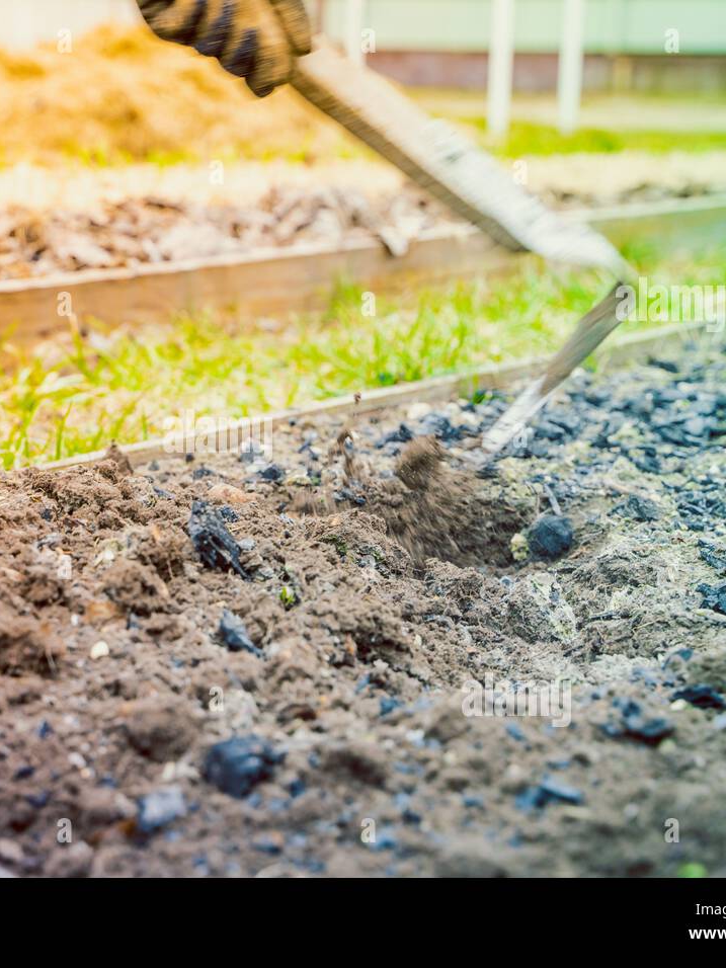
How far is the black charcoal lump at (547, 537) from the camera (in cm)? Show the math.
Endpoints: (525, 536), (574, 536)
True span ≈ 12.4 cm
Apparent span = 574 − 525 = 49 px
Focal length ≈ 1060 px
Depth = focal length × true span ÷ apparent span = 1060 × 12.4 ÷ 49 = 268.2 cm
